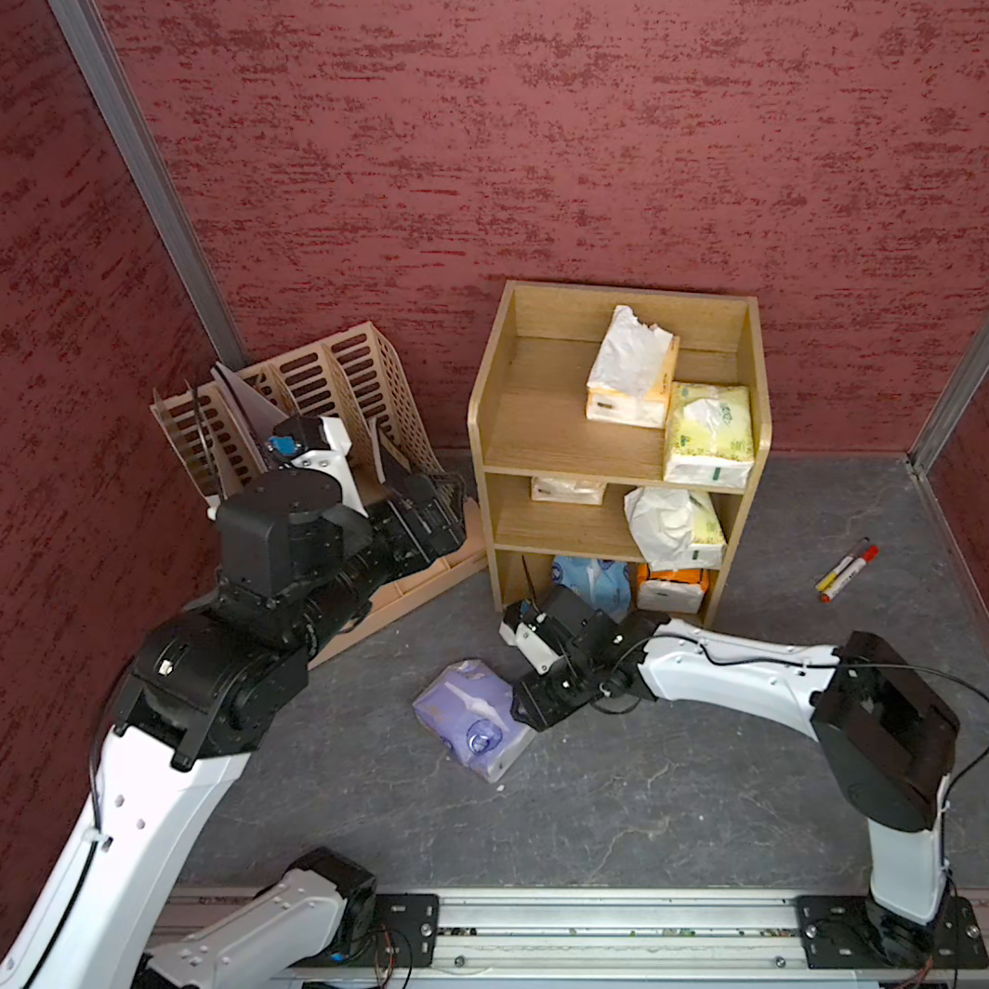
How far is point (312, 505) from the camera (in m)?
0.409
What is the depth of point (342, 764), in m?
0.881
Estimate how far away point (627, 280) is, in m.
0.996
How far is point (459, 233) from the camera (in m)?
0.940
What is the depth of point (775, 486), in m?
1.190
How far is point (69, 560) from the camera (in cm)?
76.1
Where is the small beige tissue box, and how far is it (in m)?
(572, 491), 0.907 m
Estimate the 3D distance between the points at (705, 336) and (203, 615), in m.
0.691
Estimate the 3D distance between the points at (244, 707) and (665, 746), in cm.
62.9
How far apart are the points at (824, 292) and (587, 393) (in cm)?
46.9
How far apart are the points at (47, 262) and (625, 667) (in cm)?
74.8
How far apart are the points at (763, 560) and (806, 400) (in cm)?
30.6
